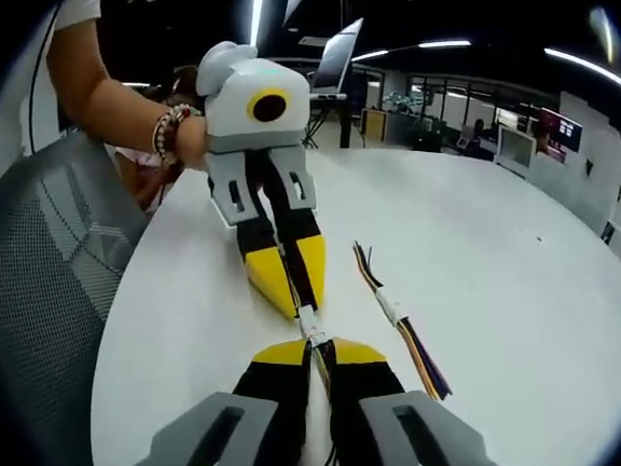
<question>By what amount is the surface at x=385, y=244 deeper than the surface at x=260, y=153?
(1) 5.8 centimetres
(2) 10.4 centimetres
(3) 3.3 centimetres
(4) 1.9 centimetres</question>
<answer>(1)</answer>
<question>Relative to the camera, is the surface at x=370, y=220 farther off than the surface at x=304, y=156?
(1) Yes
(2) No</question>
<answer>(1)</answer>
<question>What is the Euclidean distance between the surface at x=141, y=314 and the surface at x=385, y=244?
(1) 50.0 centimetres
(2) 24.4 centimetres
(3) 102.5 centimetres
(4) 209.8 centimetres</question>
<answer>(2)</answer>
